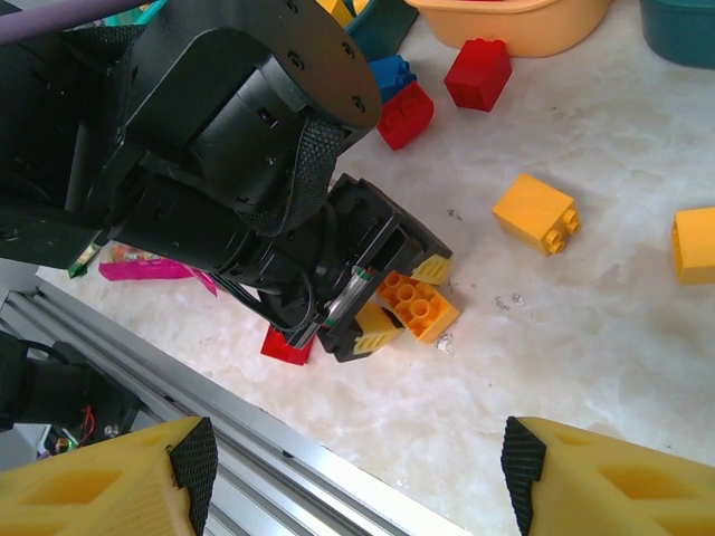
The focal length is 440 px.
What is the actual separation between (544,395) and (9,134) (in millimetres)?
277

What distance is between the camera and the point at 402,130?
0.356 metres

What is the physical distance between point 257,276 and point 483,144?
0.216 meters

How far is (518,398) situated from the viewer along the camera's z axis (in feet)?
0.878

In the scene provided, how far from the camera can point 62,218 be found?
14.1 cm

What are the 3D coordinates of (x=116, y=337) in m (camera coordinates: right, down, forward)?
(-0.277, 0.075, 0.502)

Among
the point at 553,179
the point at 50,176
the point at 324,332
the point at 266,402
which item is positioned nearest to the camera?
the point at 50,176

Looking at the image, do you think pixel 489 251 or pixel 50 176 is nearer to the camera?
pixel 50 176

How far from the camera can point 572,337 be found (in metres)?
0.263

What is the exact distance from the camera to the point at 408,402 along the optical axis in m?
0.302

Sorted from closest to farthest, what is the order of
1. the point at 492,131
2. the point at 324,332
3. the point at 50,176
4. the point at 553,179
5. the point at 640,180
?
the point at 50,176
the point at 324,332
the point at 640,180
the point at 553,179
the point at 492,131

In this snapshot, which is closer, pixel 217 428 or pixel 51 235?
pixel 51 235

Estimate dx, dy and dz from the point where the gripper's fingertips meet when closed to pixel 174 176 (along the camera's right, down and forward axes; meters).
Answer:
(-0.064, -0.068, 0.058)

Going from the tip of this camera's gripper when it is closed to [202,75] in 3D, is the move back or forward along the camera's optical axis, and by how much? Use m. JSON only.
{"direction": "forward", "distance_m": 0.030}

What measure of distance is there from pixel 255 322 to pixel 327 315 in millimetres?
178

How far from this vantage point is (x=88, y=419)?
45.6 centimetres

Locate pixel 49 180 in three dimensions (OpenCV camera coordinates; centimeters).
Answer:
(-9.8, -2.9, 13.8)

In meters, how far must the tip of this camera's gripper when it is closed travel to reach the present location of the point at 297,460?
0.267

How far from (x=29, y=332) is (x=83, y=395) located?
0.734ft

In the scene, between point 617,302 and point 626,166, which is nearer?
point 617,302

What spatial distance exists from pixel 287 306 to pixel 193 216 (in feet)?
0.305

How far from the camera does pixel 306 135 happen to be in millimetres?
137

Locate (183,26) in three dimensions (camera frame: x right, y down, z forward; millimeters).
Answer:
(-49, -70, 123)

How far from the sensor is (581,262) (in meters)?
0.274

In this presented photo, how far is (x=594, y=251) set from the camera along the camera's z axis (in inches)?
10.70

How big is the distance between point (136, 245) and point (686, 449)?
27.9 cm

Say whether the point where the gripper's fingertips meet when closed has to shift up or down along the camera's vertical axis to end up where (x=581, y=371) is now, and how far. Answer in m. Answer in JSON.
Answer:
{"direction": "down", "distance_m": 0.022}
